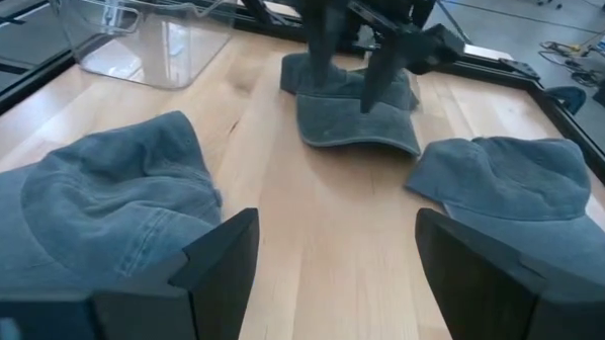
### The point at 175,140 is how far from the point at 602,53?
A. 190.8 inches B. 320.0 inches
A

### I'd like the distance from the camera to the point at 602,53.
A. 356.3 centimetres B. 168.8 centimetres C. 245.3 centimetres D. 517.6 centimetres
A

